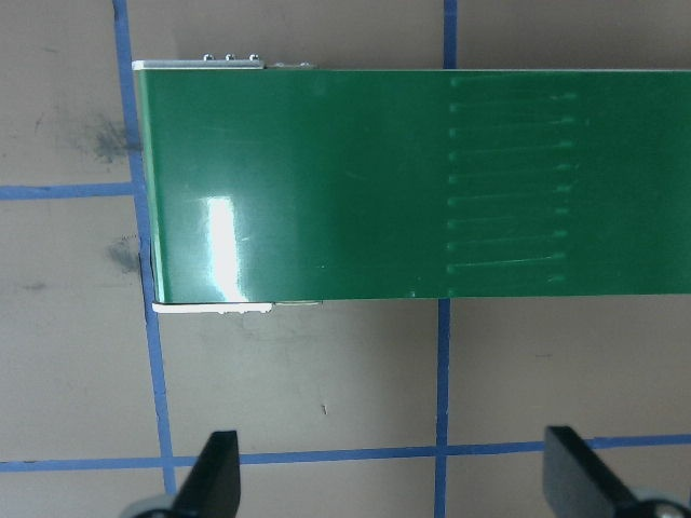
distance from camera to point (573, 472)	13 cm
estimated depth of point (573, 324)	43 cm
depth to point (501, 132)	33 cm
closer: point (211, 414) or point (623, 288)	point (623, 288)
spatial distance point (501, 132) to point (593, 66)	13 cm
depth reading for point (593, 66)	39 cm
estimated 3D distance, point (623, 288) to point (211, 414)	34 cm
